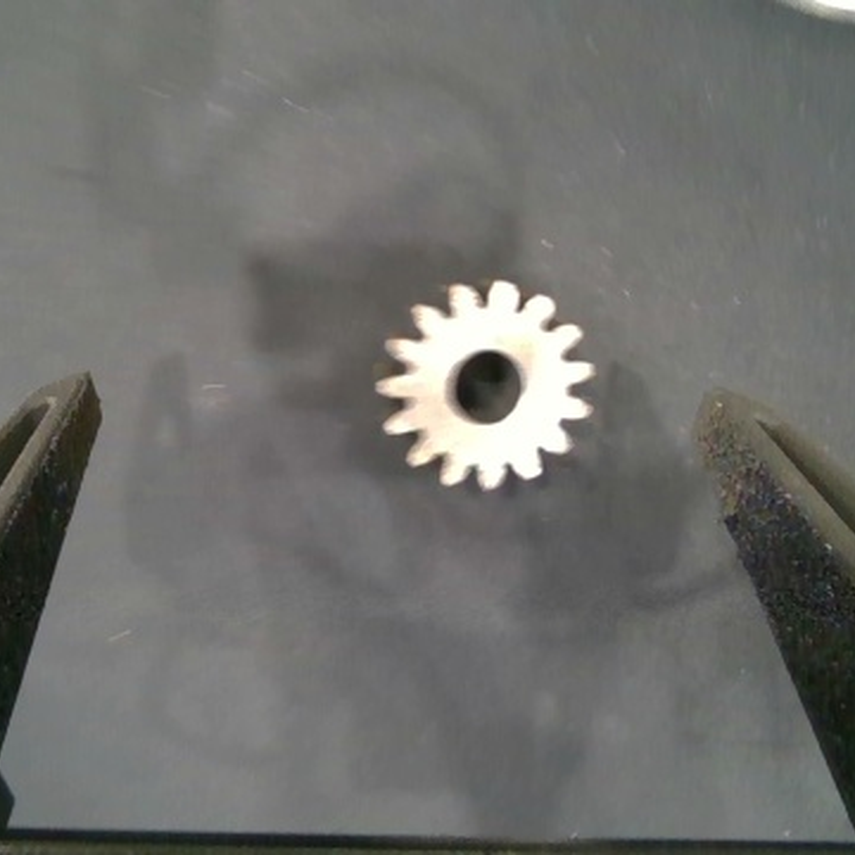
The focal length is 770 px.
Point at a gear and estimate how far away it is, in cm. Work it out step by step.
Pixel: (488, 331)
Endpoints: (479, 480), (491, 288)
Size in pixels = √((491 - 479)² + (480 - 288)²) = 192 px
Real size ≈ 3.9 cm
Distance from the camera = focal length · real size / size in pixels = 770 · 3.9 / 192 = 15.6 cm
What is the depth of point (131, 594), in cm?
19.2
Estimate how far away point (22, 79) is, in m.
0.166
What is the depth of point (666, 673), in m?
0.195
